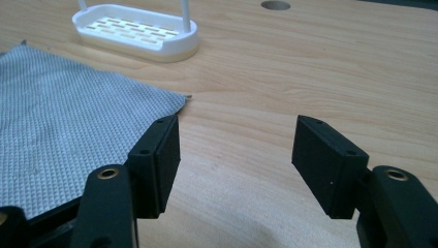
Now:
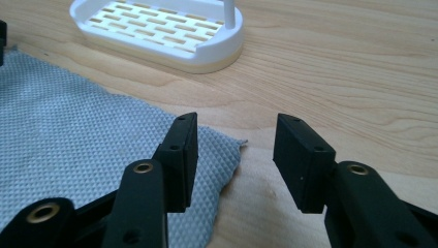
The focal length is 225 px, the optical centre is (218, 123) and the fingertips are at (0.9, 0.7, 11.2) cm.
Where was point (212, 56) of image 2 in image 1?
[174, 49]
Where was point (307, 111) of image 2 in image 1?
[235, 83]
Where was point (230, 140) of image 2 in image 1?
[180, 95]
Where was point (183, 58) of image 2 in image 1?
[153, 50]
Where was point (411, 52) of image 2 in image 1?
[309, 55]
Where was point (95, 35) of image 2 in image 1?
[90, 36]
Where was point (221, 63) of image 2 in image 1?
[181, 55]
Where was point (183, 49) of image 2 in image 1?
[155, 45]
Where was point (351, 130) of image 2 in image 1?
[262, 93]
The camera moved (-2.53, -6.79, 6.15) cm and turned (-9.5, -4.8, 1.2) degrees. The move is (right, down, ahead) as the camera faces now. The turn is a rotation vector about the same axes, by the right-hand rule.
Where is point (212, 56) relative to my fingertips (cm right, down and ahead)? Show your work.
Same point in image 1: (174, 49)
Lens distortion: small
With the camera's turn undone = (174, 49) rotated by (9.5, 4.8, -1.2) degrees = (189, 7)
Disparity in y = 7 - 56 = -49 px
Pixels from centre = 7 - 123 = -116 px
Depth = (focal length * move down - pixels from centre * move ahead) / disparity = (225 * (-6.79) - (-116) * 6.15) / (-49) = (-1527.75 - (-713.4)) / (-49) = -814.35 / (-49) = 16.6 cm
Right of the camera = (x - centre x) * depth / focal length = (212 - 218) * 16.6 / 225 = -0.4 cm
Down from the camera = (y - centre y) * depth / focal length = (56 - 123) * 16.6 / 225 = -4.9 cm
Offset = (right, down, depth) - fingertips = (-0.4, -4.9, 16.6) - (0.9, 0.7, 11.2) = (-1.3, -5.6, 5.4) cm
Is that point where the fingertips would close? no
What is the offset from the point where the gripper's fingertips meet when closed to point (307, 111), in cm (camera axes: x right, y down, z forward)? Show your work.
Same point in image 1: (235, 83)
Lens distortion: small
With the camera's turn undone = (235, 83) rotated by (9.5, 4.8, -1.2) degrees = (254, 42)
Disparity in y = 42 - 111 = -69 px
Pixels from centre = 42 - 123 = -81 px
Depth = (focal length * move down - pixels from centre * move ahead) / disparity = (225 * (-6.79) - (-81) * 6.15) / (-69) = (-1527.75 - (-498.15)) / (-69) = -1029.6 / (-69) = 14.9 cm
Right of the camera = (x - centre x) * depth / focal length = (307 - 218) * 14.9 / 225 = 5.9 cm
Down from the camera = (y - centre y) * depth / focal length = (111 - 123) * 14.9 / 225 = -0.8 cm
Offset = (right, down, depth) - fingertips = (5.9, -0.8, 14.9) - (0.9, 0.7, 11.2) = (5.0, -1.5, 3.7) cm
Is that point where the fingertips would close? no
